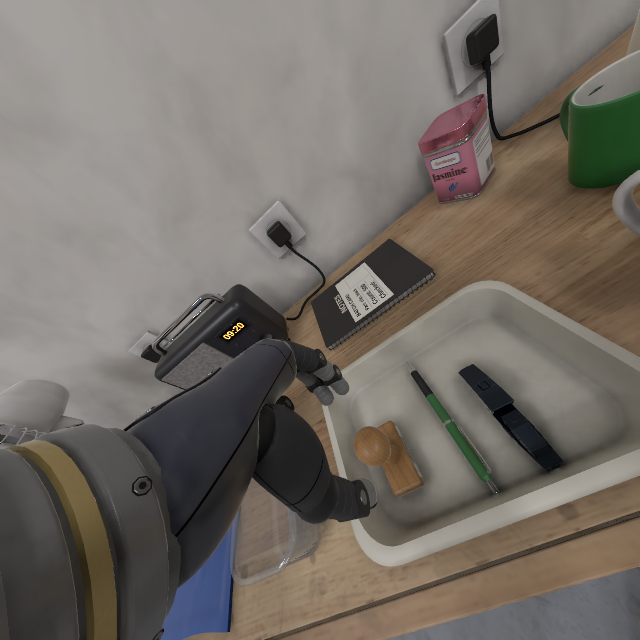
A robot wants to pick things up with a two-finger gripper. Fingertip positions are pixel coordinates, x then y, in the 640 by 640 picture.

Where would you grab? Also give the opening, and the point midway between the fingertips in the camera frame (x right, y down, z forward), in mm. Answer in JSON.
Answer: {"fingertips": [[465, 402], [506, 381]], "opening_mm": 41, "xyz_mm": [162, 71, 220]}

